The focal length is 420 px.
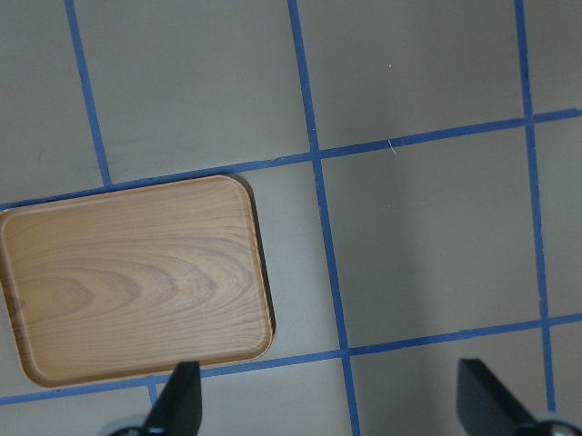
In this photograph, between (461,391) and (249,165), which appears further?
(249,165)

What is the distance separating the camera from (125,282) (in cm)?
49.9

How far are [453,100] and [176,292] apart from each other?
38.6 cm

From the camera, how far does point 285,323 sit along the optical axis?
505 millimetres

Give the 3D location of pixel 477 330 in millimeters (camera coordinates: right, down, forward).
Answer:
(219, 135, 503)

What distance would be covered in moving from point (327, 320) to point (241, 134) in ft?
0.789

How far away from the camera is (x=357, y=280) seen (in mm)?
497

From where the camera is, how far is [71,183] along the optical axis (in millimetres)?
486

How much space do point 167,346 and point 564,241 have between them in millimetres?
485

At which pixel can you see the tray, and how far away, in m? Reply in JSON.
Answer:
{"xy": [136, 282], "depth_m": 0.498}

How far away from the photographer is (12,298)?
50.1 centimetres

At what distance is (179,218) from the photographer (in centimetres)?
48.7

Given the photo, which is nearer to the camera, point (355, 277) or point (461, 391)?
point (461, 391)

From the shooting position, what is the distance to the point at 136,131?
0.477 m

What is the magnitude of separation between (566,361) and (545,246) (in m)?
0.146

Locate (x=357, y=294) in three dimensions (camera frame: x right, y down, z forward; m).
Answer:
(0.075, 0.092, 0.499)

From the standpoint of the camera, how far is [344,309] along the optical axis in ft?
1.647

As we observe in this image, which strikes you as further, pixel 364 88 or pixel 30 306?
pixel 30 306
